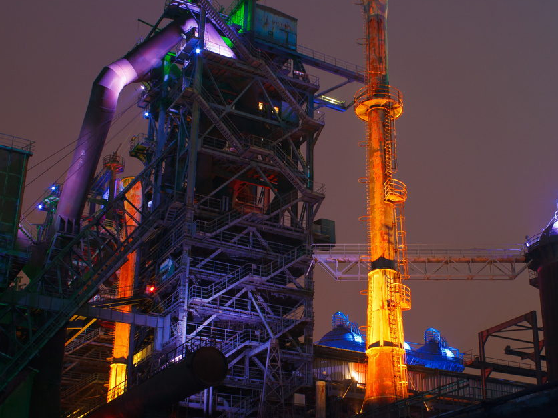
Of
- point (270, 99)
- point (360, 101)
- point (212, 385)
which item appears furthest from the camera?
point (270, 99)

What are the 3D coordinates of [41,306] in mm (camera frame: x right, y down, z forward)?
(-12123, 5073, 42370)

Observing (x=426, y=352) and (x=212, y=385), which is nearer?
(x=212, y=385)

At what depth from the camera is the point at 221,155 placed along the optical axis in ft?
171

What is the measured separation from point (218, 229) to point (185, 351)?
8.77 meters

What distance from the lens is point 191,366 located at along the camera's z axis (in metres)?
34.5

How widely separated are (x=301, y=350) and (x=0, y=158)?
807 inches

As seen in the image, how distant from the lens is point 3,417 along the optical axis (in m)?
43.7

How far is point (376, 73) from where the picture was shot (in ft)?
157

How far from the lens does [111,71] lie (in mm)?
54596

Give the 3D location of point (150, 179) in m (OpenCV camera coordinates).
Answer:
(-8.77, -1.97, 56.63)

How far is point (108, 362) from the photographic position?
192 feet

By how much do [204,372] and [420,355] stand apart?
114 feet

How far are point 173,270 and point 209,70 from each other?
548 inches

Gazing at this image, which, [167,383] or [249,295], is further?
[249,295]

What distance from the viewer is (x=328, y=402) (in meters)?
51.1

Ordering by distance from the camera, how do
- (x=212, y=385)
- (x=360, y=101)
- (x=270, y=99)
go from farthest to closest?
(x=270, y=99) > (x=360, y=101) > (x=212, y=385)

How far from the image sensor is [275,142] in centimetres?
5506

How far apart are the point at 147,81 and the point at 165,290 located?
17991 millimetres

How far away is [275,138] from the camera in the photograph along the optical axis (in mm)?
57214

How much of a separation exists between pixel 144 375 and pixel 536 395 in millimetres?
35174

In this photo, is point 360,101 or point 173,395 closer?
point 173,395

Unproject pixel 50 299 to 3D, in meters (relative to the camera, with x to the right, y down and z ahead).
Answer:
(-11.80, 4.78, 42.79)
